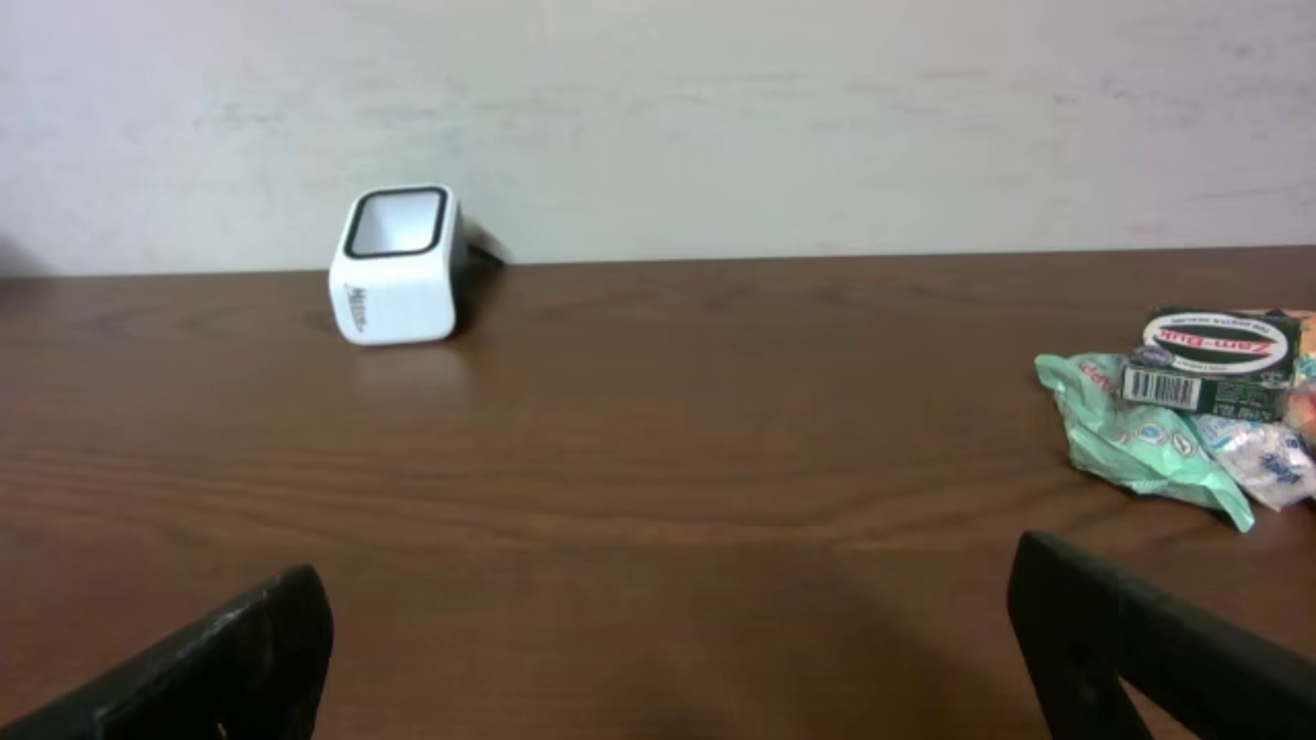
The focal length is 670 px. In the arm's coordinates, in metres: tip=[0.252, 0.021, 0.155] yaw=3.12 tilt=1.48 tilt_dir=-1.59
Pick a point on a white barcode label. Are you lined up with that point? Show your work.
White barcode label: pixel (1164, 387)
Spot straight below the gripper: below the image
Offset right in the image ≈ 0.251 m
Offset up in the image ≈ 0.220 m
Image right, in the arm's axes = (cos(yaw), sin(yaw)) = (cos(3.12), sin(3.12)) = (-1.000, 0.022)
Image up, in the arm's axes = (-sin(yaw), cos(yaw)) = (-0.022, -1.000)
Move = offset right × image right + offset up × image up = 0.251 × (-1.000, 0.022) + 0.220 × (-0.022, -1.000) = (-0.256, -0.214) m
Target = tip + move = (0.252, 0.021) + (-0.256, -0.214) = (-0.004, -0.193) m
Length of the move = √((-0.256)² + (-0.214)²) = 0.334 m
Lined up (within 0.02 m)? 0.334 ≥ 0.02, so no
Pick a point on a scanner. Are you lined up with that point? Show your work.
Scanner: pixel (397, 262)
Spot straight below the gripper: below the image
Offset right in the image ≈ -0.182 m
Offset up in the image ≈ 0.370 m
Image right, in the arm's axes = (cos(yaw), sin(yaw)) = (cos(3.12), sin(3.12)) = (-1.000, 0.022)
Image up, in the arm's axes = (-sin(yaw), cos(yaw)) = (-0.022, -1.000)
Move = offset right × image right + offset up × image up = -0.182 × (-1.000, 0.022) + 0.370 × (-0.022, -1.000) = (0.174, -0.374) m
Target = tip + move = (0.252, 0.021) + (0.174, -0.374) = (0.426, -0.353) m
Length of the move = √(0.174² + (-0.374)²) = 0.412 m
Lined up (within 0.02 m)? 0.412 ≥ 0.02, so no
